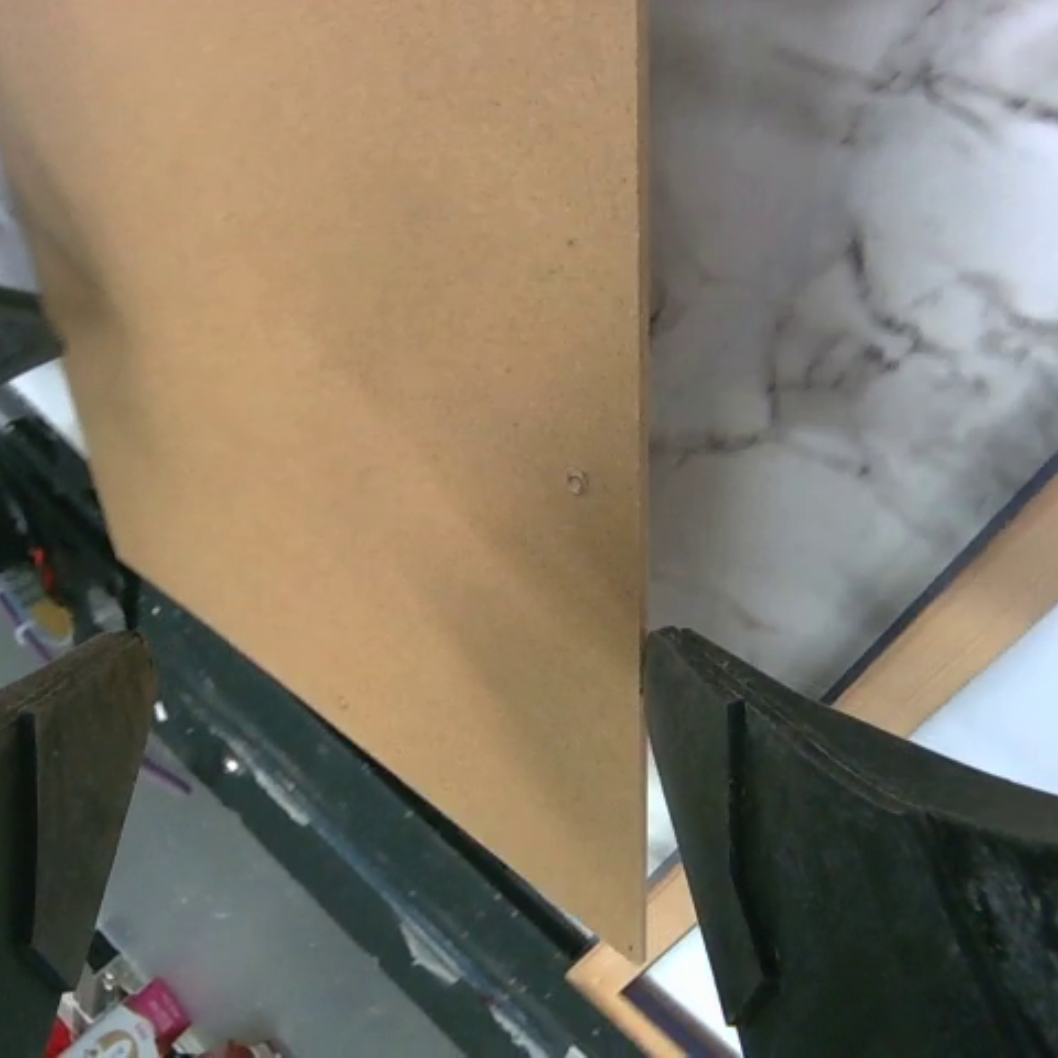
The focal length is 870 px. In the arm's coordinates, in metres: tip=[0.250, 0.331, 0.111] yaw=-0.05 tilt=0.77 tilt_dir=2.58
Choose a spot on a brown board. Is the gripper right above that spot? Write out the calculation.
Brown board: at (338, 230)
Where the gripper would land: (521, 557)
Error right in the image ≈ -0.054 m
Error up in the image ≈ 0.056 m
Image right, in the arm's axes = (cos(yaw), sin(yaw)) = (cos(-0.05), sin(-0.05)) = (0.999, -0.050)
Image up, in the arm's axes = (-sin(yaw), cos(yaw)) = (0.050, 0.999)
Move = error right · image right + error up · image up = -0.054 · (0.999, -0.050) + 0.056 · (0.050, 0.999) = (-0.051, 0.059) m
New position = tip + move = (0.250, 0.331) + (-0.051, 0.059) = (0.199, 0.390) m
Length of the move = √((-0.051)² + 0.059²) = 0.078 m
Lined up (within 0.02 m)? 0.078 ≥ 0.02, so no
